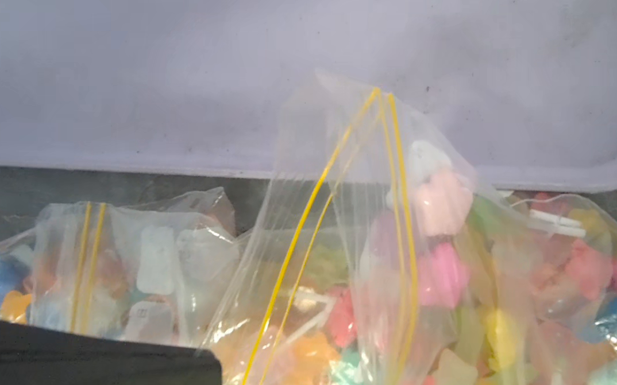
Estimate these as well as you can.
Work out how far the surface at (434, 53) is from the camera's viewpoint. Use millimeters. 162 millimeters
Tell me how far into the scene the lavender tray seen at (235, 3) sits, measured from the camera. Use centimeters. 19.1 centimeters
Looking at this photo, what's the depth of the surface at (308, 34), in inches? 7.1 inches
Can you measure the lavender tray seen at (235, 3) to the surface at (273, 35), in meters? 0.023 meters
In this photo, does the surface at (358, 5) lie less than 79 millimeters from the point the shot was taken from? no
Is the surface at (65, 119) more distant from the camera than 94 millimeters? yes
